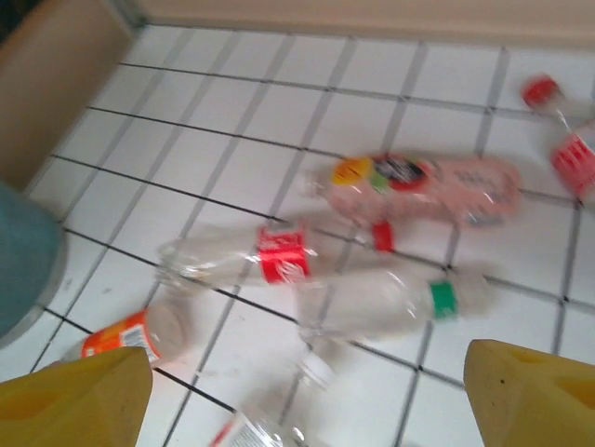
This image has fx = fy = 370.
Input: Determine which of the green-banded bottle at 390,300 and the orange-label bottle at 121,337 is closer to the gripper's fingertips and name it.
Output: the green-banded bottle
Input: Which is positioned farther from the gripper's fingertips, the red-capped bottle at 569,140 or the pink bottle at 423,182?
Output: the red-capped bottle
